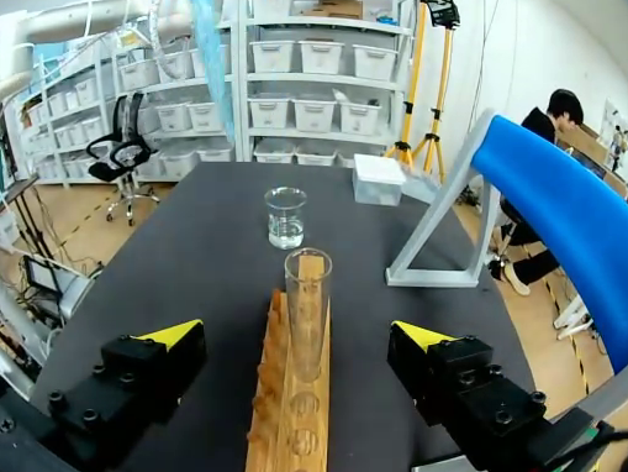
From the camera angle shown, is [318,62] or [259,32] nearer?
[318,62]

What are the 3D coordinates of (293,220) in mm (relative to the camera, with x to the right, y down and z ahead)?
(-32, -24, 396)

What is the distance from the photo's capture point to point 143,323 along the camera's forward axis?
285 mm

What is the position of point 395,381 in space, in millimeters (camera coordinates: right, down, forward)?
(95, 166, 255)

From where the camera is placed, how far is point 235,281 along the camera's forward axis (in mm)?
364

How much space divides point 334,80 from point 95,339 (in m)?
1.787

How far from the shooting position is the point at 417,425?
0.209 meters

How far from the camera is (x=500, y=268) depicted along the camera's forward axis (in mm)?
1447

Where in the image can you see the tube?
(306, 297)

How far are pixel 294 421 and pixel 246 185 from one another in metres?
0.535

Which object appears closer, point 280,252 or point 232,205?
point 280,252

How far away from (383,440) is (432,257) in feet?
1.046

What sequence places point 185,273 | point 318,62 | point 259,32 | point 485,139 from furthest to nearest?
point 259,32 > point 318,62 > point 185,273 > point 485,139

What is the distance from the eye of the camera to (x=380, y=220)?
51.1cm

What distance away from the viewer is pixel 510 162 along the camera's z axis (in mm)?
187

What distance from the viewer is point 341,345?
29.5 centimetres

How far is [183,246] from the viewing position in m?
0.414

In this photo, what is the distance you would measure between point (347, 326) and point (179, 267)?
0.271m
